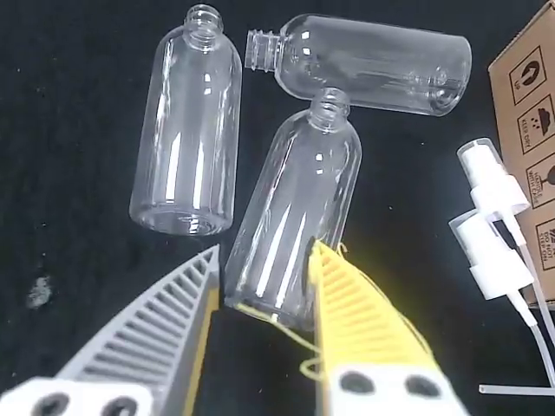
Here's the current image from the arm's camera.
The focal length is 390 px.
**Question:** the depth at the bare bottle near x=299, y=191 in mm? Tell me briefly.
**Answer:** Roughly 170 mm from the viewpoint.

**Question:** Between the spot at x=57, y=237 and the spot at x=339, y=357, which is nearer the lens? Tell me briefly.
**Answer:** The spot at x=339, y=357 is closer.

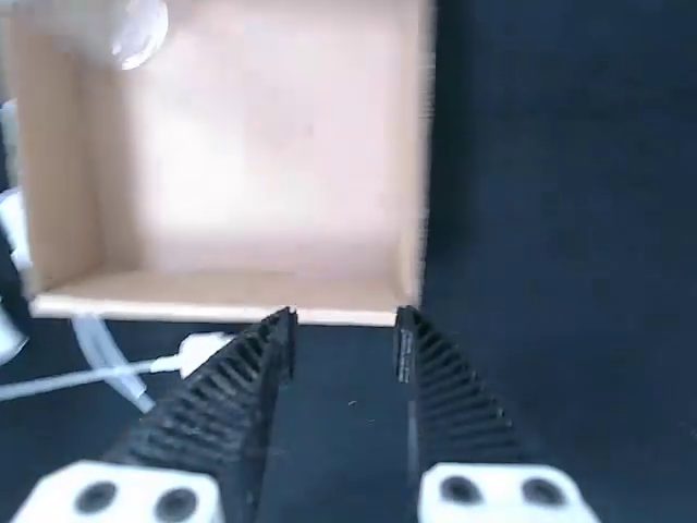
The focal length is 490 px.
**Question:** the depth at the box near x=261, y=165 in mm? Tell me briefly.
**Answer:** Roughly 230 mm from the viewpoint.

